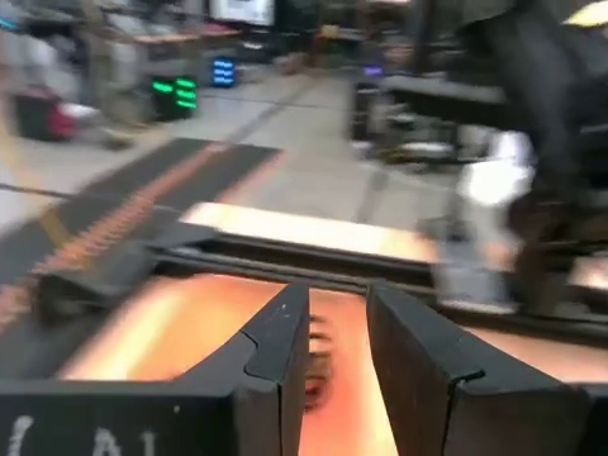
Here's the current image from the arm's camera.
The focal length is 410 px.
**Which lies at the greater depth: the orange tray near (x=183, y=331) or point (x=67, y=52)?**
Point (x=67, y=52) lies farther out.

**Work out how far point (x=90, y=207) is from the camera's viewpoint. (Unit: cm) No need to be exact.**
That's 235 centimetres.

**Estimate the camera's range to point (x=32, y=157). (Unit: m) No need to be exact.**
Somewhere near 3.02 metres.

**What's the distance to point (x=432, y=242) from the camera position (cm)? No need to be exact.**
That's 48 centimetres.

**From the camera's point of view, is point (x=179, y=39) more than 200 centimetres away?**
yes

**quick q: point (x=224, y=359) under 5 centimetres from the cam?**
no

